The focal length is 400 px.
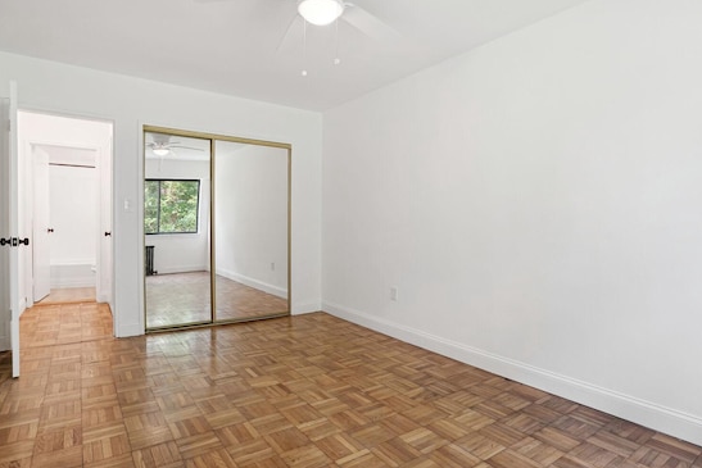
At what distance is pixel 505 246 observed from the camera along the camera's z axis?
282 centimetres

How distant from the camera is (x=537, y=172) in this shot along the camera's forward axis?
104 inches

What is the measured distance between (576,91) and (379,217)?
200cm

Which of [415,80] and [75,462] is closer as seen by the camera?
[75,462]

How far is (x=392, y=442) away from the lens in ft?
6.44

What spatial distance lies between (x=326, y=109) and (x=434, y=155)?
5.95ft

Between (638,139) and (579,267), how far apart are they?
2.55 ft

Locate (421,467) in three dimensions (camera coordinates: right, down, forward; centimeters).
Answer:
(31, 103, 177)

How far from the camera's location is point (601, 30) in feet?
7.53

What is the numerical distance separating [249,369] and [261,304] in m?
1.68

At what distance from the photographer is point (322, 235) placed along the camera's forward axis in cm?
478

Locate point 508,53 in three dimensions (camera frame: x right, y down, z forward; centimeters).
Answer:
(110, -126, 277)

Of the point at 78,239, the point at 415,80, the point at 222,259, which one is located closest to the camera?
the point at 415,80

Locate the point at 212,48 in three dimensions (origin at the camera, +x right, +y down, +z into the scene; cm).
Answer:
(-103, -138, 293)

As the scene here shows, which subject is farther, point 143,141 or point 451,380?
point 143,141

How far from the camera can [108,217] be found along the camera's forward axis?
455 cm

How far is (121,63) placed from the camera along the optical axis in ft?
10.7

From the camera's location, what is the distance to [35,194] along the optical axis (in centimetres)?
490

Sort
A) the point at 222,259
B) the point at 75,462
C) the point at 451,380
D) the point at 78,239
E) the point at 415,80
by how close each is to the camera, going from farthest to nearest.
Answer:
the point at 78,239 → the point at 222,259 → the point at 415,80 → the point at 451,380 → the point at 75,462

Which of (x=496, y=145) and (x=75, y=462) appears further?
(x=496, y=145)

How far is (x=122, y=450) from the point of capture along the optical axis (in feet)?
6.05

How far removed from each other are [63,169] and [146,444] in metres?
5.61

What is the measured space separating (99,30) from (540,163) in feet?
10.1
